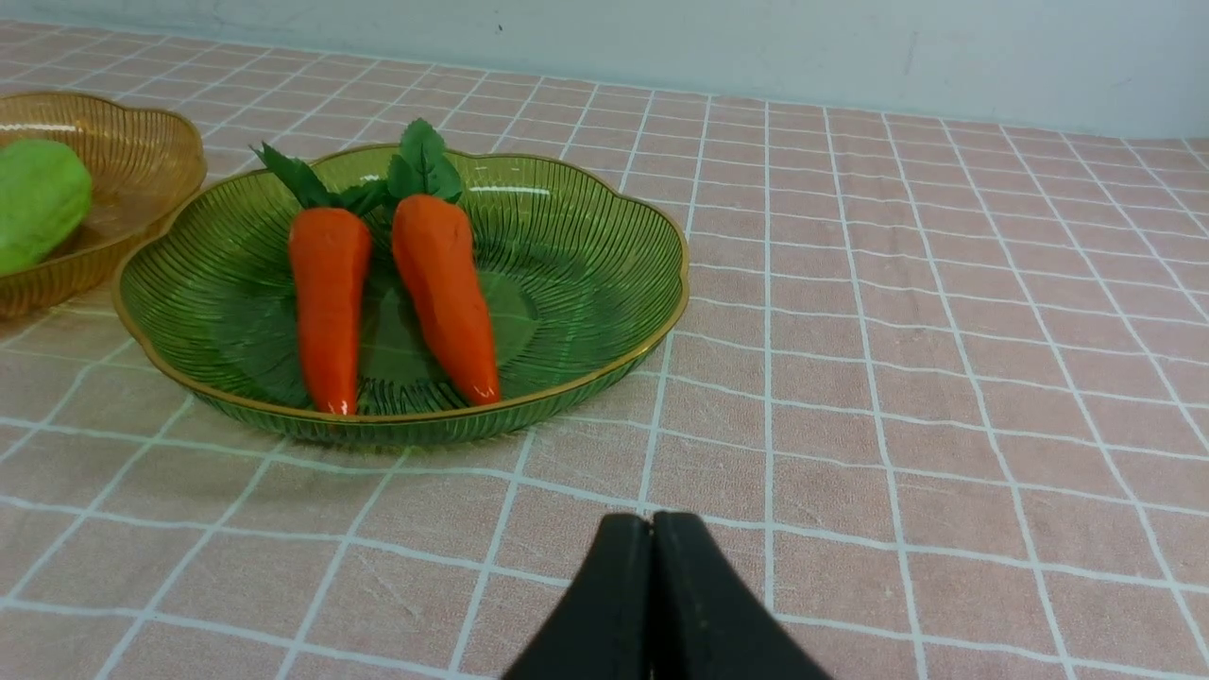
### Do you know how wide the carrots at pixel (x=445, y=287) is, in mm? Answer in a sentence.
The width of the carrots at pixel (x=445, y=287) is 36 mm.

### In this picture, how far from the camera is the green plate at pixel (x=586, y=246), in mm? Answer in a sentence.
The range from the camera to the green plate at pixel (x=586, y=246) is 460 mm.

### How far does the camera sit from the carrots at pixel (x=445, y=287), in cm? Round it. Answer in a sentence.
From where the picture was taken, the carrots at pixel (x=445, y=287) is about 39 cm away.

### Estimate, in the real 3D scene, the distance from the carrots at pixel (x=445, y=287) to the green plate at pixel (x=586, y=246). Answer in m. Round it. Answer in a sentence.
Between the carrots at pixel (x=445, y=287) and the green plate at pixel (x=586, y=246), the distance is 0.10 m.

